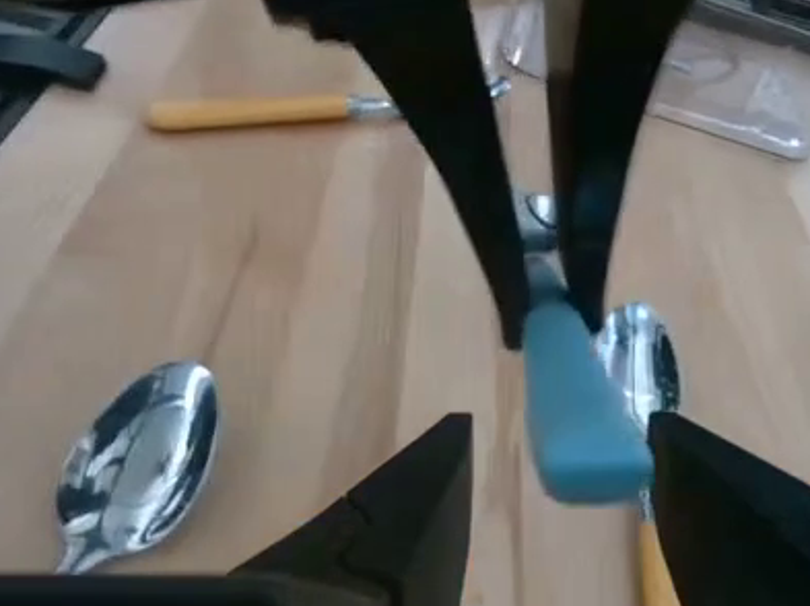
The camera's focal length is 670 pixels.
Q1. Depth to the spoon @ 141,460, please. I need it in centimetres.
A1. Looks like 20 cm.

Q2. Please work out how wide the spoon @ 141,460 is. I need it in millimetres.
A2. My estimate is 39 mm.

